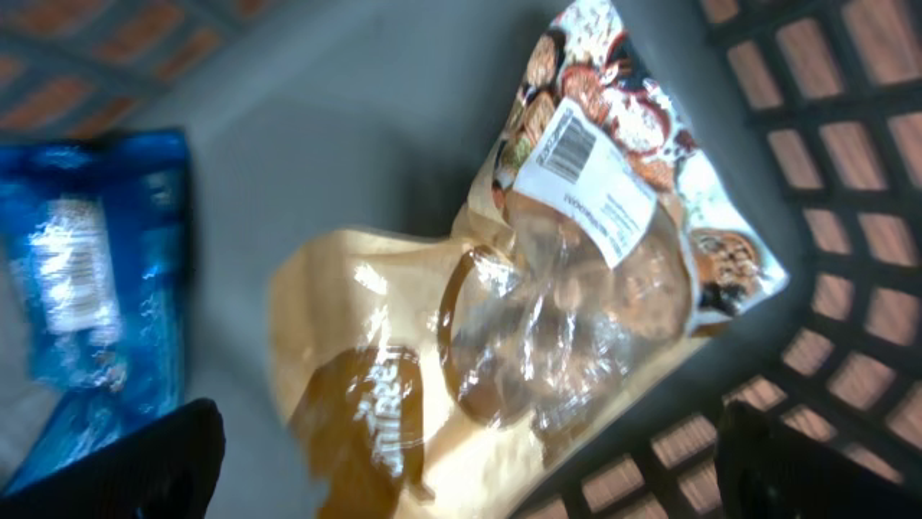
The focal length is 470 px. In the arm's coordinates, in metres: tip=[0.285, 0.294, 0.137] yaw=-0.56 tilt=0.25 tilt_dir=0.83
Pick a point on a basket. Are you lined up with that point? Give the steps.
Basket: at (817, 359)
Spot straight below the gripper: (449, 278)
Gap right in the picture ≈ 0.148 m
Gap up in the picture ≈ -0.024 m
Picture right, in the arm's axes = (cos(yaw), sin(yaw)) = (cos(-0.56), sin(-0.56)) = (0.847, -0.531)
Picture up, in the arm's axes = (-sin(yaw), cos(yaw)) = (0.531, 0.847)
Move = gap right × picture right + gap up × picture up = 0.148 × (0.847, -0.531) + (-0.024) × (0.531, 0.847) = (0.113, -0.099) m
New position = tip + move = (0.285, 0.294) + (0.113, -0.099) = (0.398, 0.195) m
Distance to move = √(0.113² + (-0.099)²) = 0.150 m
Lined up (within 0.02 m)? 0.150 ≥ 0.02, so no
